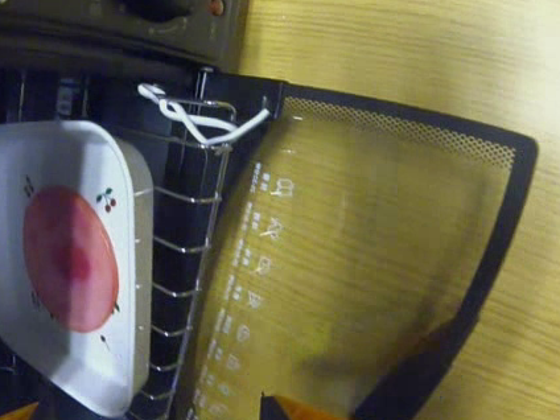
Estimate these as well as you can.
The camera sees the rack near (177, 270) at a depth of 0.19 m.
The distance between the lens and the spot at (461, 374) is 0.18 m.
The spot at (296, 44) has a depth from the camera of 0.21 m.
